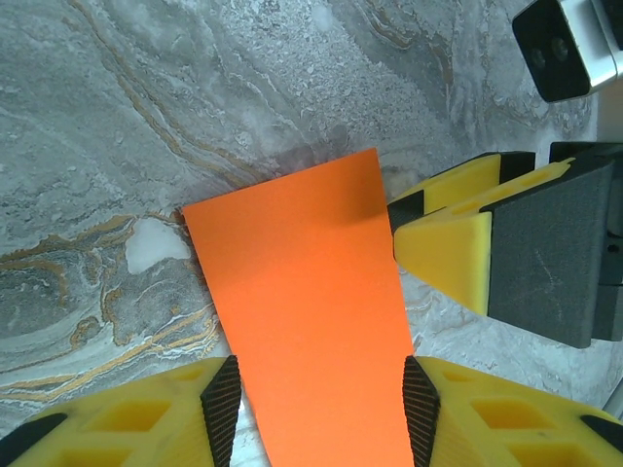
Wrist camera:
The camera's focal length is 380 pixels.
Tool tip moves 3 centimetres along its heading. Still short of the white fleck located at (154, 242) afterwards?
Yep
Tell me if the tool tip is pointed at the white fleck located at (154, 242) with no more than 2.8 centimetres of miss.
Nope
Which side would I find the paper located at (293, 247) on relative to my fingers, left or right? Reply in plain English.
Left for the paper.
